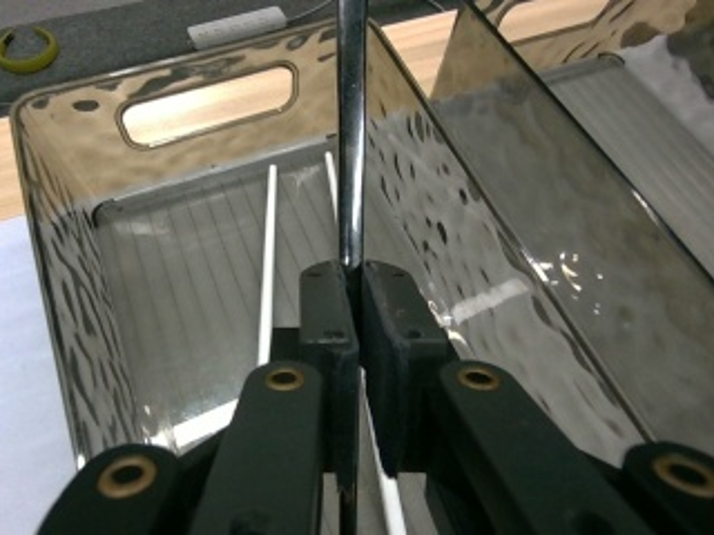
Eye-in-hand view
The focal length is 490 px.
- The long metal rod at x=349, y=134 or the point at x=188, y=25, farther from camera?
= point at x=188, y=25
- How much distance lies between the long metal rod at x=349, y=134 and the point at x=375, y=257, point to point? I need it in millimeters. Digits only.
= 156
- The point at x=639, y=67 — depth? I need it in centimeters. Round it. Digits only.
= 34
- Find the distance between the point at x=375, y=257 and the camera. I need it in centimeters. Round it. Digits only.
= 25
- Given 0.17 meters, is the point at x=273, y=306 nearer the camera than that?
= no
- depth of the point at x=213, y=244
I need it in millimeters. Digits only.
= 240
